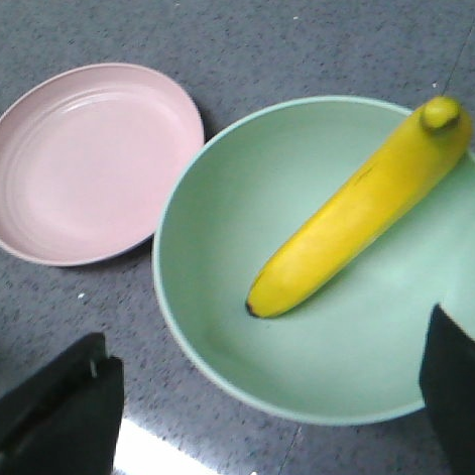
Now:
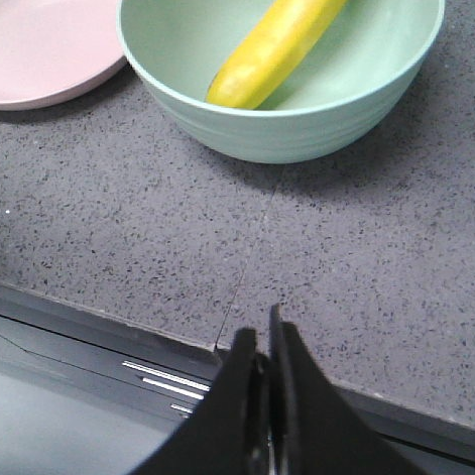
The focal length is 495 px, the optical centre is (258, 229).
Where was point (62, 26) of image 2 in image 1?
[117, 151]
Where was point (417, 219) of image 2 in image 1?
hidden
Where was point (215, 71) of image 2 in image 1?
[263, 243]
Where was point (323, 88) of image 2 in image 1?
[378, 273]
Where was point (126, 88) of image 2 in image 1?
hidden
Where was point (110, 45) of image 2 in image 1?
[162, 183]
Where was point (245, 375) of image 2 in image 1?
on the gripper
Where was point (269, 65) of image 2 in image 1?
[318, 272]
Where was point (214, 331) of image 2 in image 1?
out of view
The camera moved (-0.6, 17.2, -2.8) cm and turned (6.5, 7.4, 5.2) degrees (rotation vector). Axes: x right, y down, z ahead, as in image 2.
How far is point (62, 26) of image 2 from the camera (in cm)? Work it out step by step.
Same point in image 1: (117, 151)
Lens distortion: small
Without the rotation = (117, 151) rotated by (-6.5, -7.4, -5.2) degrees = (42, 222)
Shift in y = 222 - 26 = 196 px
Pixels from centre = 222 - 229 = -7 px
Depth = (focal length * move down - pixels from centre * move ahead) / shift = (495 * 17.2 - (-7) * (-2.8)) / 196 = (8514 - 19.6) / 196 = 8494.4 / 196 = 43.3 cm
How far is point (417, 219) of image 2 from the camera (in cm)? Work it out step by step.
Same point in image 1: hidden, so can't triangulate
Depth by eye: about 32.6 cm
